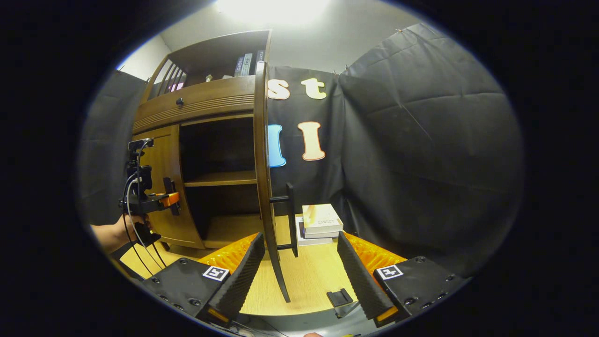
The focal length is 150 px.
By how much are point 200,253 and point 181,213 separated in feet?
0.860

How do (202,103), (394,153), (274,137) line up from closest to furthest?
(202,103) → (394,153) → (274,137)

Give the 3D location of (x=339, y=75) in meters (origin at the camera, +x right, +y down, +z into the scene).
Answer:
(0.368, -1.039, 1.110)

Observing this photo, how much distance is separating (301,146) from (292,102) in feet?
1.340

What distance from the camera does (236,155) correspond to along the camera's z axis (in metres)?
0.761

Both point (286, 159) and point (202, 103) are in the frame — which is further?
point (286, 159)

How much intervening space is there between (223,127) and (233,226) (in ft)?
1.705

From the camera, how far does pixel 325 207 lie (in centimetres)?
82.3

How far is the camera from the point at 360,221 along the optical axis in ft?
3.089

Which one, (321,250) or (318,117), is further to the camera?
(318,117)

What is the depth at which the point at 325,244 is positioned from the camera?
0.624m

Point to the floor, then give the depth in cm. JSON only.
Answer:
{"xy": [313, 281], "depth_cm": 39.7}

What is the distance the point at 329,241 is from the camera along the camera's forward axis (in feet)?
2.068

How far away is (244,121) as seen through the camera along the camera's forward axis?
1.492ft

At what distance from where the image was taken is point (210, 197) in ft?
2.499

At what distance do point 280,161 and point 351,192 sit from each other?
55.7 cm

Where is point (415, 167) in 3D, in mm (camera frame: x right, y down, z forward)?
(511, -21, 528)

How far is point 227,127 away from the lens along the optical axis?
1.681 feet
